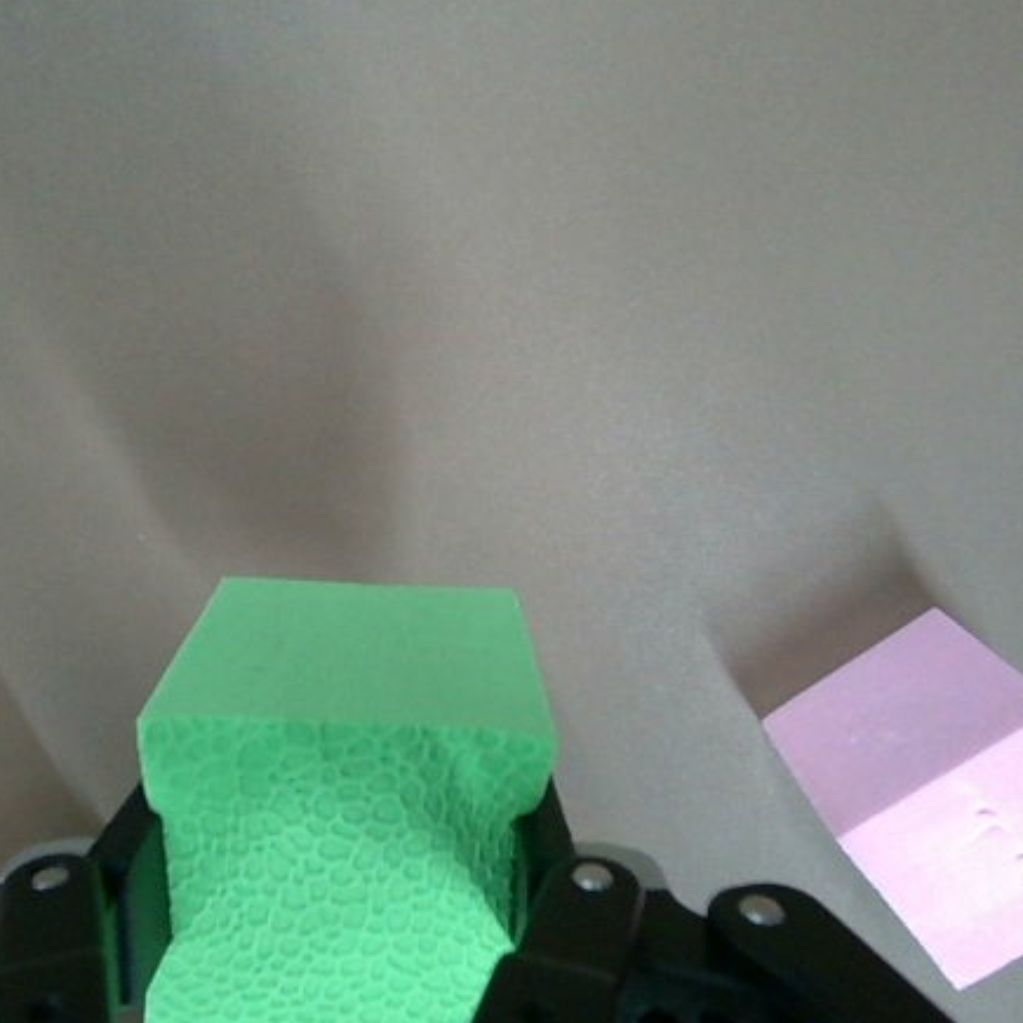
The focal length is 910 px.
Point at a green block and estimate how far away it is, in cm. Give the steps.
Position in the image: (349, 744)
Edges: (158, 808), (530, 808)
Size in pixels = 530 - 158 = 372 px
True size ~ 5.3 cm
Depth = focal length * true size / size in pixels = 910 * 5.3 / 372 = 13.0 cm
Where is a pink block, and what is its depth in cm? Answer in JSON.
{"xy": [955, 781], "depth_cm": 22.4}
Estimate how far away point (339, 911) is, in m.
0.132
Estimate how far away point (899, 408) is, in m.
0.259
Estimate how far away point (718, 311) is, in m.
0.255
